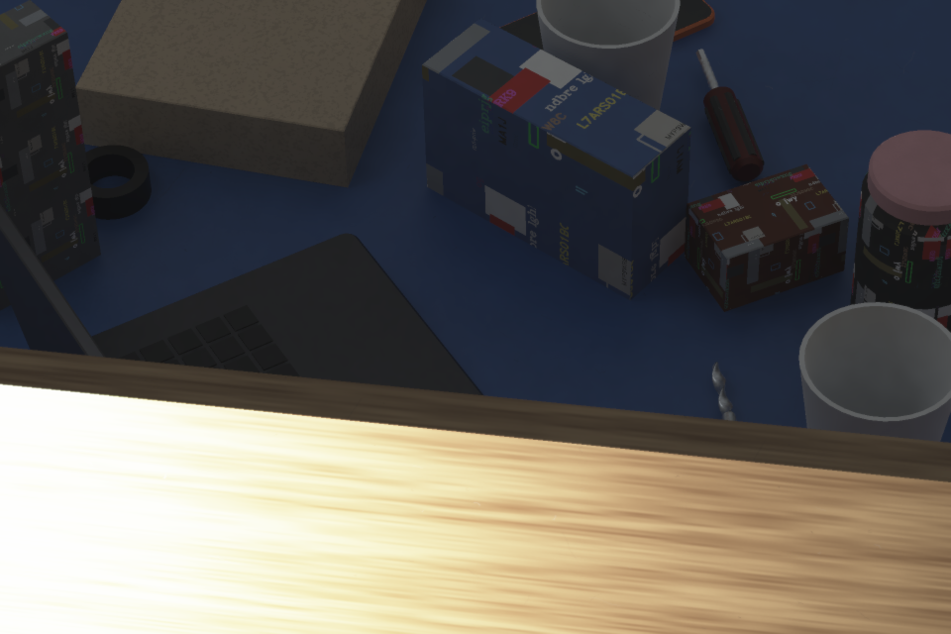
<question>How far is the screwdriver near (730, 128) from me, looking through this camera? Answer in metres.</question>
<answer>1.96 m</answer>
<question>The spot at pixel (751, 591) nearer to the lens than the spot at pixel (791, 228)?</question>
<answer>Yes</answer>
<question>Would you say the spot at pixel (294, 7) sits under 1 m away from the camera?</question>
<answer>No</answer>
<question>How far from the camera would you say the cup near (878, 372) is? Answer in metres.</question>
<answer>1.76 m</answer>
